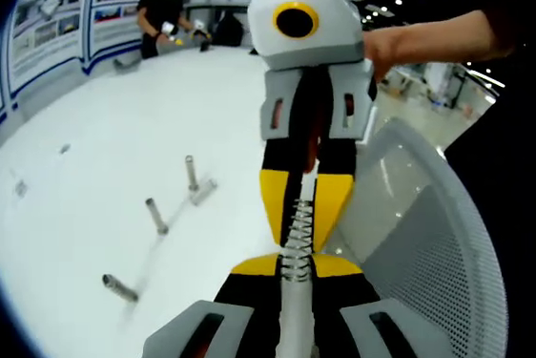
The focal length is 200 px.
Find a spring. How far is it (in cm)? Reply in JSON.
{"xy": [303, 223], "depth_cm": 11.8}
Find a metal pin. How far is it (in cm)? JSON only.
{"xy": [161, 228], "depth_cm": 20.3}
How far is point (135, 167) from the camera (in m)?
0.28
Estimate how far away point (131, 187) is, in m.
0.25
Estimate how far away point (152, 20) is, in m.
0.94
